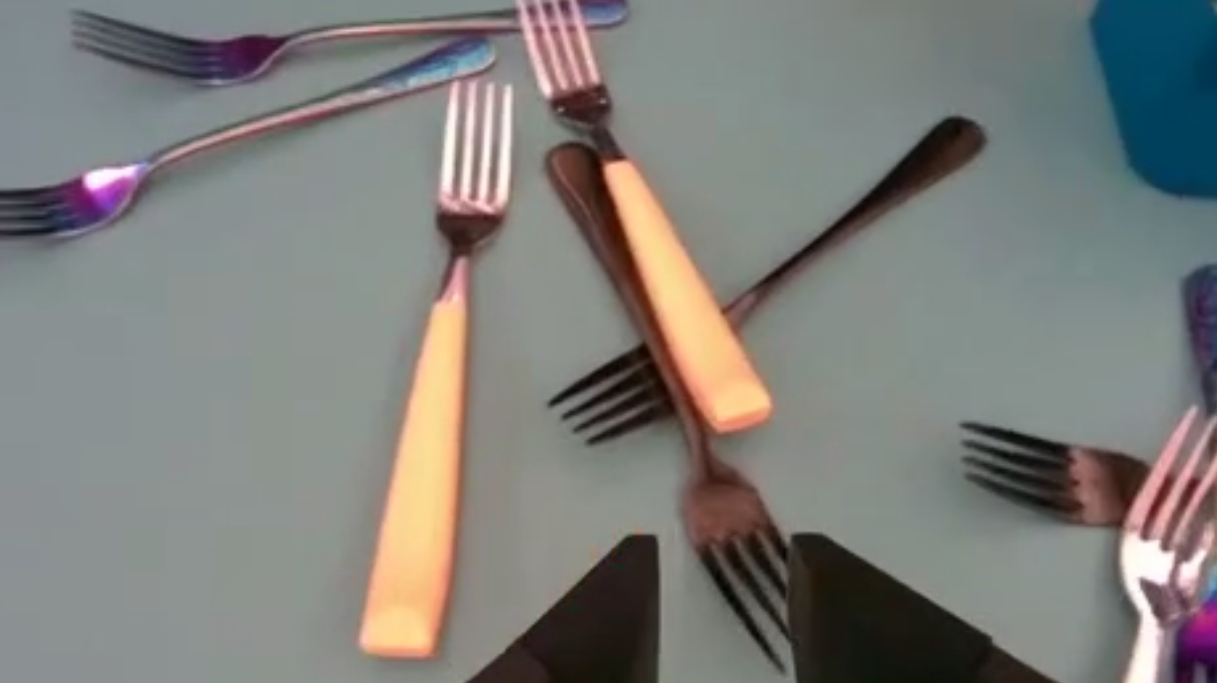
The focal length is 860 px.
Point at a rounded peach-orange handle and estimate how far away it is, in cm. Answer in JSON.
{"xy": [416, 528], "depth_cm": 23.1}
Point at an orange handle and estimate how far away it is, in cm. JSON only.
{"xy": [723, 385], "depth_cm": 25.0}
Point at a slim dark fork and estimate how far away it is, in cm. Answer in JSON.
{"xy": [623, 401], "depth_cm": 26.4}
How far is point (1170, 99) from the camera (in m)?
0.296
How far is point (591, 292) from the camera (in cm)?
28.5
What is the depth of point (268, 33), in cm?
33.7
